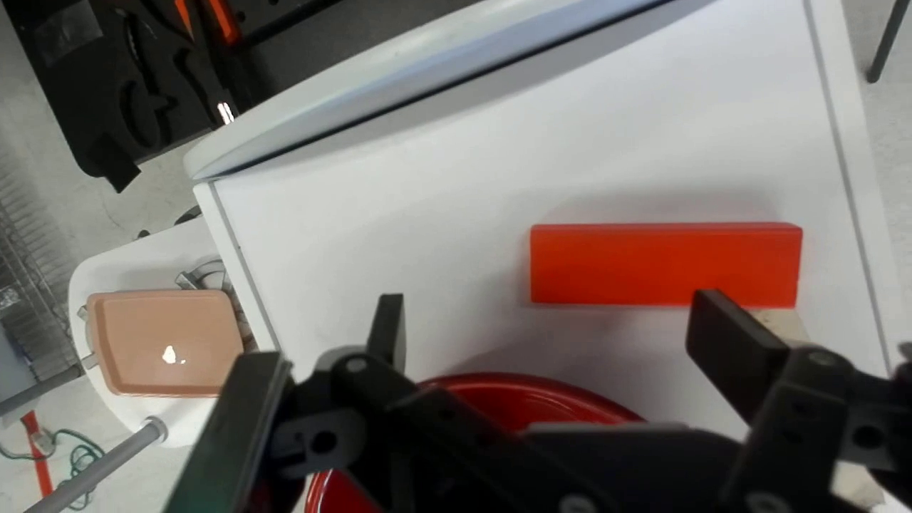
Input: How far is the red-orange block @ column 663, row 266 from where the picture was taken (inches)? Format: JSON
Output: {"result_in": 7.6}
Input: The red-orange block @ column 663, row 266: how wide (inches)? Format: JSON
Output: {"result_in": 1.2}
